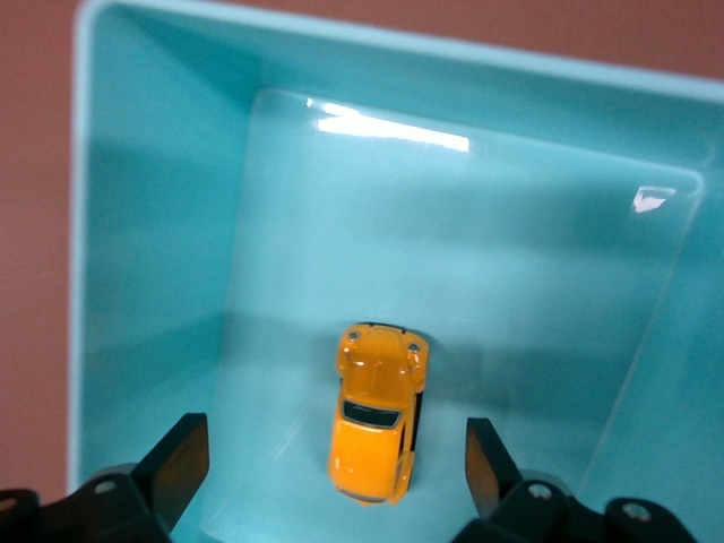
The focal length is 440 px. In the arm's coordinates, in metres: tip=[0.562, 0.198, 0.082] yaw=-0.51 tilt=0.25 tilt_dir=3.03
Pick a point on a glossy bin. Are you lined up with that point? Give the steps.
Glossy bin: pixel (158, 226)
Going straight down, the gripper lands at: (371, 380)
Gap right in the picture ≈ -0.086 m
Gap up in the picture ≈ 0.079 m
Picture right, in the arm's axes = (cos(yaw), sin(yaw)) = (cos(-0.51), sin(-0.51)) = (0.873, -0.488)
Picture up, in the arm's axes = (-sin(yaw), cos(yaw)) = (0.488, 0.873)
Move = gap right * picture right + gap up * picture up = -0.086 * (0.873, -0.488) + 0.079 * (0.488, 0.873) = (-0.037, 0.111) m
New position = tip + move = (0.562, 0.198) + (-0.037, 0.111) = (0.525, 0.309) m
Distance to move = sqrt((-0.037)^2 + 0.111^2) = 0.117 m
Lined up (within 0.02 m)? 0.117 >= 0.02, so no
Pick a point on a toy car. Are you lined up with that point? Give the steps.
Toy car: pixel (377, 428)
Going straight down, the gripper lands at: (371, 380)
Gap right in the picture ≈ 0.005 m
Gap up in the picture ≈ -0.021 m
Picture right, in the arm's axes = (cos(yaw), sin(yaw)) = (cos(-0.51), sin(-0.51)) = (0.873, -0.488)
Picture up, in the arm's axes = (-sin(yaw), cos(yaw)) = (0.488, 0.873)
Move = gap right * picture right + gap up * picture up = 0.005 * (0.873, -0.488) + (-0.021) * (0.488, 0.873) = (-0.006, -0.021) m
New position = tip + move = (0.562, 0.198) + (-0.006, -0.021) = (0.556, 0.177) m
Distance to move = sqrt((-0.006)^2 + (-0.021)^2) = 0.022 m
Lined up (within 0.02 m)? 0.022 >= 0.02, so no
